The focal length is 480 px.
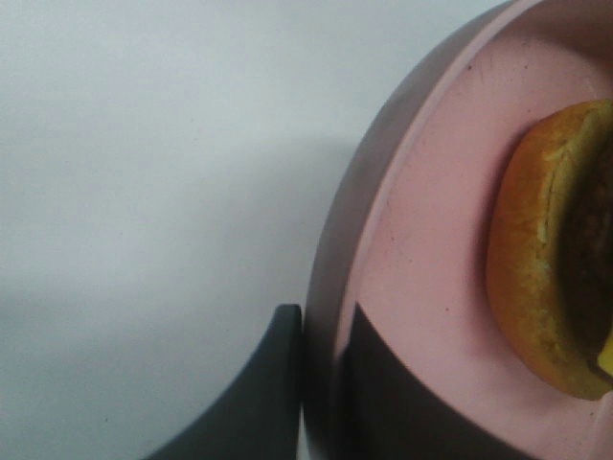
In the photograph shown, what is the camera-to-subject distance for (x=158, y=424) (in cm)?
23.5

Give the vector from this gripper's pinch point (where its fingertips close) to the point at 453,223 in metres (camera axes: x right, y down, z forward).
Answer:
(0.044, -0.028, 0.026)

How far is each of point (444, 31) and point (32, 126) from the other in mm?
259

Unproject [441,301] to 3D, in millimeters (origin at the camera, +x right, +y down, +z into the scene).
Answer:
(41, 27, 146)

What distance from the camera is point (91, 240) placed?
0.207 metres

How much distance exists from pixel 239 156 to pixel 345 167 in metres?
0.071

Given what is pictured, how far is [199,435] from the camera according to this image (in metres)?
0.062

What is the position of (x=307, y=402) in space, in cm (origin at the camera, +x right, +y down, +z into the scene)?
(0.0, 4.0, 10.0)

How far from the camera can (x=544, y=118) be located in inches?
6.20

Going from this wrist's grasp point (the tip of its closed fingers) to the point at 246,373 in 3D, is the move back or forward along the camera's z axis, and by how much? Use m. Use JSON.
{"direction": "back", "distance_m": 0.037}

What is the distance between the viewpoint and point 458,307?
0.151 m

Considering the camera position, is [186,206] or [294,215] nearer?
[186,206]

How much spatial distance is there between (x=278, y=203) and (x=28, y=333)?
12.9 cm

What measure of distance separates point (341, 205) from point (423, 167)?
4.0 cm

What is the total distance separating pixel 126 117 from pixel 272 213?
0.289 ft

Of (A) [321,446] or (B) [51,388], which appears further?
(B) [51,388]

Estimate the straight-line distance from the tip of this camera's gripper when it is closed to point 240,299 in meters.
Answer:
0.139

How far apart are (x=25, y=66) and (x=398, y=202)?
15.5cm

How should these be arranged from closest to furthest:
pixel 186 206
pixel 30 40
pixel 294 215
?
pixel 30 40, pixel 186 206, pixel 294 215

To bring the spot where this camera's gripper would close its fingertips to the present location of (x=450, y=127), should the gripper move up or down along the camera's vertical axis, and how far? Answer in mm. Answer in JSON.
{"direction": "up", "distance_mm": 55}

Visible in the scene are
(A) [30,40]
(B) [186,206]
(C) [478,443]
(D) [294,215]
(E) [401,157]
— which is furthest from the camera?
(D) [294,215]

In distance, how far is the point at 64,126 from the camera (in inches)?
7.76

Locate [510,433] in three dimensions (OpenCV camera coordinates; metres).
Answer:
(0.070, 0.076, 0.166)

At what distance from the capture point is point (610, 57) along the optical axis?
0.517 ft

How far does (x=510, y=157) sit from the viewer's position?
15.6 centimetres

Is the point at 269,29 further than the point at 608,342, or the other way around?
the point at 269,29

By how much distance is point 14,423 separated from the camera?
0.647 ft
